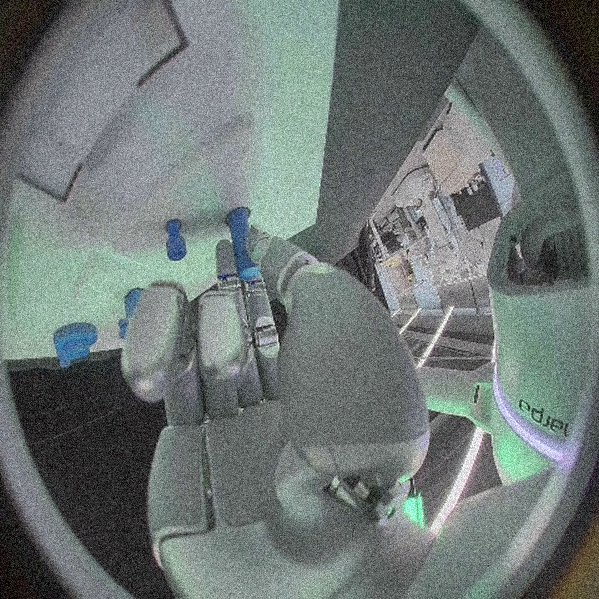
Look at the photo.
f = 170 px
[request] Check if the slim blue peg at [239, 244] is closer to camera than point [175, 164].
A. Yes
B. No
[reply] B
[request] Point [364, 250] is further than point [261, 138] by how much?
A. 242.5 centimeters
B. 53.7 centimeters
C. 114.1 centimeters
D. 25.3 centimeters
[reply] B
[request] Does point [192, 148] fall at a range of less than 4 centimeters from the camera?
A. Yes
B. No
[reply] B
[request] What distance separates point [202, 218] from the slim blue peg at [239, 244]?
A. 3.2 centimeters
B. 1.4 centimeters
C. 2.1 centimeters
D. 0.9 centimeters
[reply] A
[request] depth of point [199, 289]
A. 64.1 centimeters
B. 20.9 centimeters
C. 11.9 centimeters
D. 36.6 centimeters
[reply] B
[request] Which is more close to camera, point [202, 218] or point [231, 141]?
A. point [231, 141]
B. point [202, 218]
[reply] A
